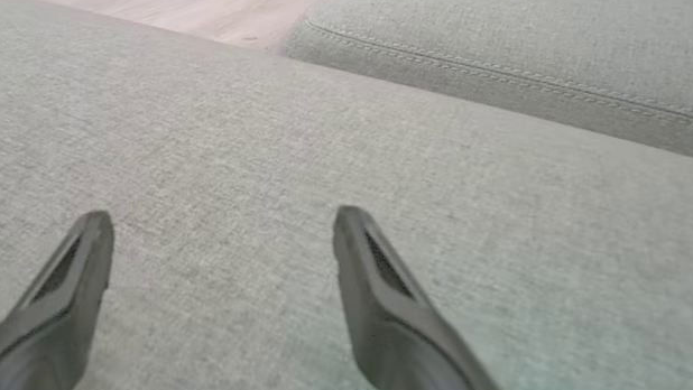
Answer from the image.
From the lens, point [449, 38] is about 16.9 in away.
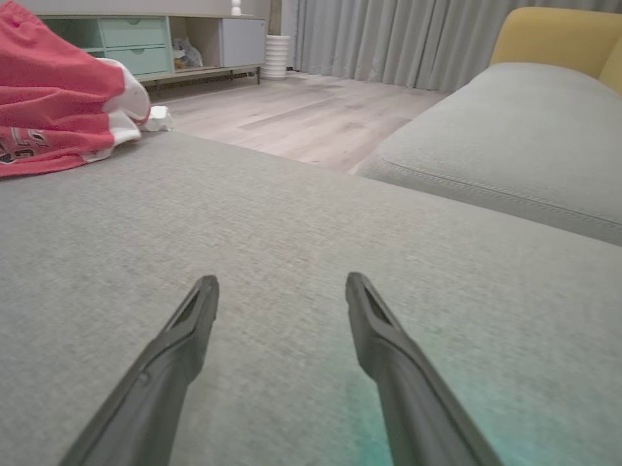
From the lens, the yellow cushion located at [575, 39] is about 79.3 in away.
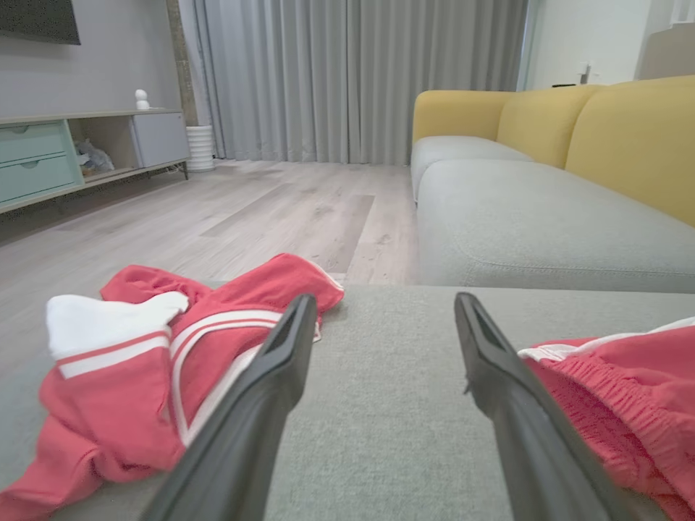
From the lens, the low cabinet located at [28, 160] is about 65.7 in away.
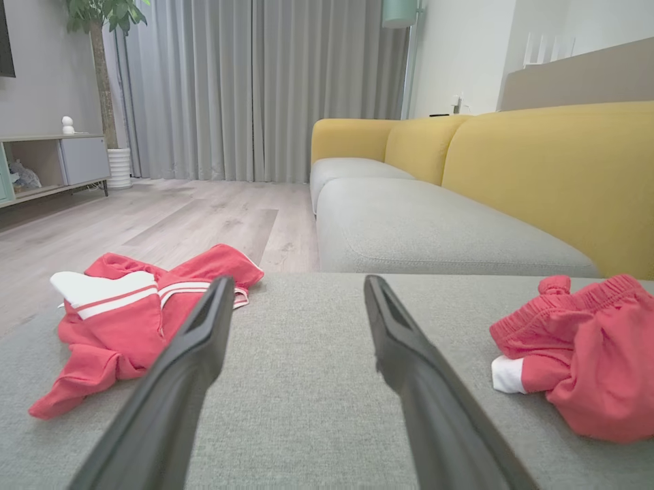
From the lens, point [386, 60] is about 138.5 in away.
